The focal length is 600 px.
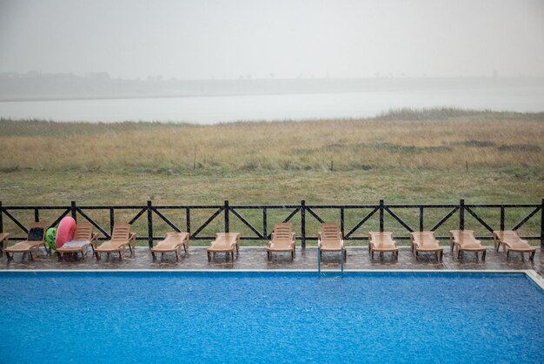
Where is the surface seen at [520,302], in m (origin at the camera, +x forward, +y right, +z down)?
(11.40, 4.74, 2.29)

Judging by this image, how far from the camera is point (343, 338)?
10.1m

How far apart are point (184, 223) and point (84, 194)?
23.5 feet

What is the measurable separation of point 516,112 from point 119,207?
5236 cm

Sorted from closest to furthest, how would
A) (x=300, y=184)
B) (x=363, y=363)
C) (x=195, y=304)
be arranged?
(x=363, y=363), (x=195, y=304), (x=300, y=184)

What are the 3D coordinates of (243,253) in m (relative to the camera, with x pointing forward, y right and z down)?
(15.01, -0.71, 1.80)

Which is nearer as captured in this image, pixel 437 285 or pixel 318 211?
pixel 437 285

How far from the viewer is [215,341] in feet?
33.2

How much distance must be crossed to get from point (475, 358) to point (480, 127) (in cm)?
3740

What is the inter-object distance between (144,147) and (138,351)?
2903 cm

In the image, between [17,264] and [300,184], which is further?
[300,184]

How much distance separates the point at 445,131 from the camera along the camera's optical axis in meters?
42.1

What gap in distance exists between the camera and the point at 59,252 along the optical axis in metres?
14.5

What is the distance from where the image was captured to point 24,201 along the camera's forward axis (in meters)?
24.4

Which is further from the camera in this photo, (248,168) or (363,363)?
(248,168)

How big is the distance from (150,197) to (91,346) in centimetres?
1442

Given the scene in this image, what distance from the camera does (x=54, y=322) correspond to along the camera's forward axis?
11062 mm

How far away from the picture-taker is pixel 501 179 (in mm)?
26453

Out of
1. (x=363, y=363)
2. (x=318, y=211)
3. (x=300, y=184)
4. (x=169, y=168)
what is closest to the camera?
(x=363, y=363)

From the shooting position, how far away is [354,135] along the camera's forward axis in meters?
41.9

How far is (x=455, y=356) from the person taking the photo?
9.38 meters

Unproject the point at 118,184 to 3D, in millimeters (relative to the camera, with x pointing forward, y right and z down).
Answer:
(27250, -6981, 99)

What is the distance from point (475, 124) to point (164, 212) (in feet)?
106
